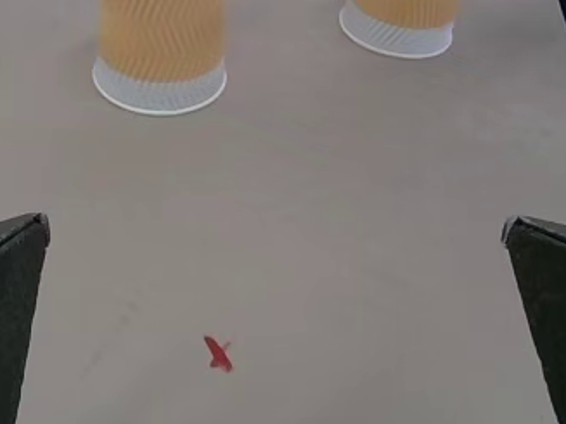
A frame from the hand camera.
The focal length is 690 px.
Estimate the camera's range to point [355, 151]. Roughly is fine. Write numbers in words.
Answer: Thirty-five centimetres.
Q: distance between point [404, 175] and point [355, 151]? Roughly is fine. Write numbers in words.
Answer: Three centimetres.
What is the depth value of point [132, 277]? Roughly is fine. Write numbers in words.
Answer: Twenty-seven centimetres.
How much farther than point [379, 310] is point [424, 153] from the camera? Roughly is fine. Write numbers in words.
Answer: Eight centimetres.
